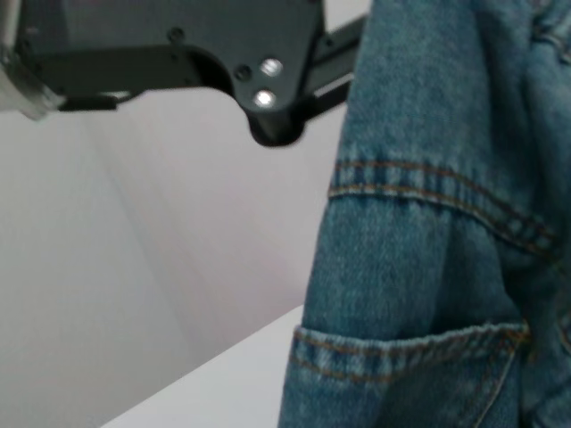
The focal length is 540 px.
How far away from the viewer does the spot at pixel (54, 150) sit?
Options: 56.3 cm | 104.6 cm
104.6 cm

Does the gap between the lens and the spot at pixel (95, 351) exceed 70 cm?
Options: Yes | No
Yes

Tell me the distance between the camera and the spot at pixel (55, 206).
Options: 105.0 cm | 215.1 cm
105.0 cm

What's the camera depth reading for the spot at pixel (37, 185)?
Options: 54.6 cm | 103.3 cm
103.3 cm

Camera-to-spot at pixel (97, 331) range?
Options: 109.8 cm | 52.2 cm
109.8 cm

